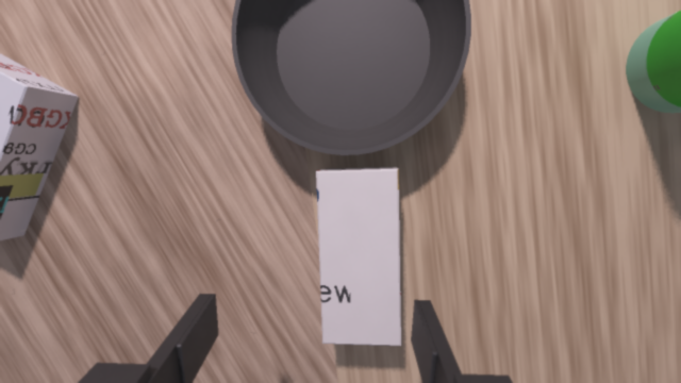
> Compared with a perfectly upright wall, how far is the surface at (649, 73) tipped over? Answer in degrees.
1°
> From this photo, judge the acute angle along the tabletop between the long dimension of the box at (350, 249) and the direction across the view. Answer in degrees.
88°
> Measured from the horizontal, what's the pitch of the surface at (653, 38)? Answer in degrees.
89°
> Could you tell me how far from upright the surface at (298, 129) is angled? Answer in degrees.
22°
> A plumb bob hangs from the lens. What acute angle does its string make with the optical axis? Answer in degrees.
9°
